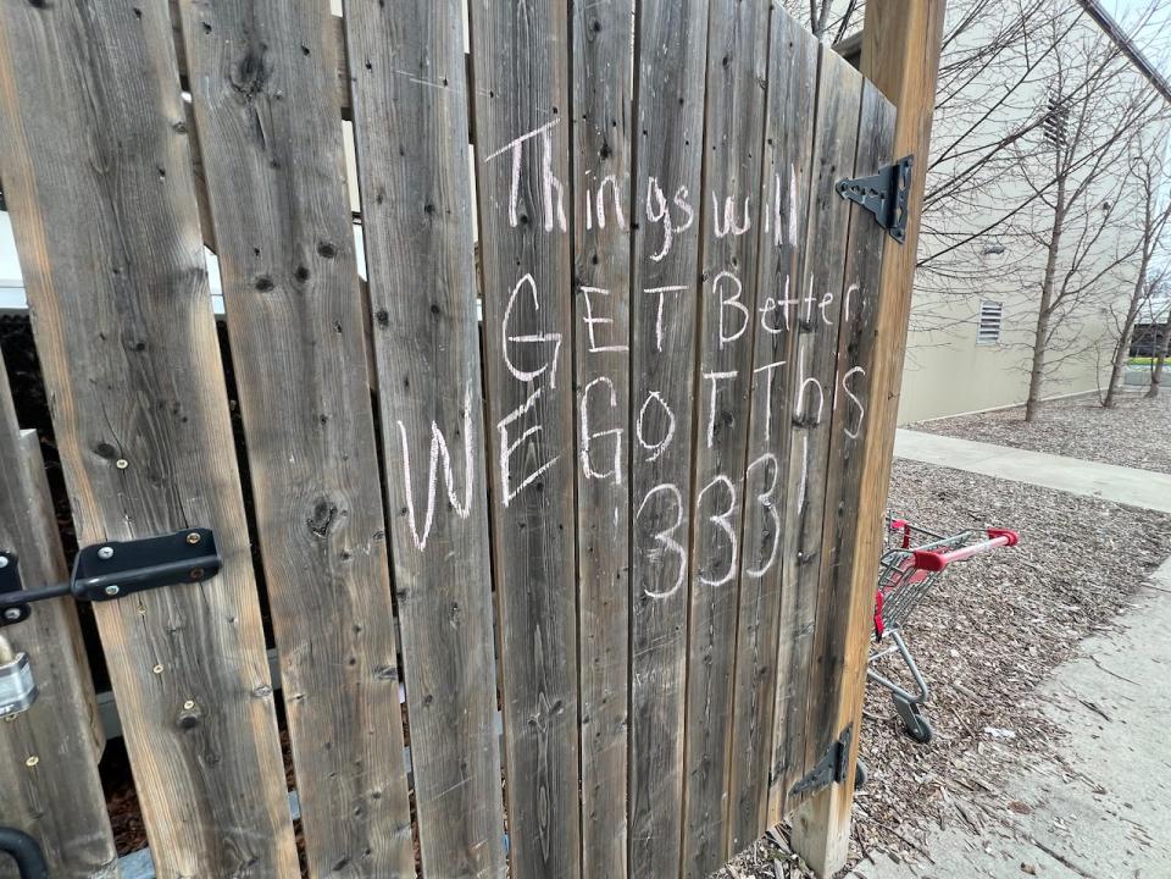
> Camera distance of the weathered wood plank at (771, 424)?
Roughly 1.47 meters
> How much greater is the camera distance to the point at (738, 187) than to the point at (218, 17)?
Roughly 0.40 meters
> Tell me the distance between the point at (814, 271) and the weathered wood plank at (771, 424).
Roughly 0.34 meters
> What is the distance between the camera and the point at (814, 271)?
Roughly 1.47 meters
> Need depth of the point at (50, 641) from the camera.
Roughly 0.94 meters
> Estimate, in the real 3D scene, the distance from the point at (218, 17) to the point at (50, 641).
Roughly 0.87 meters
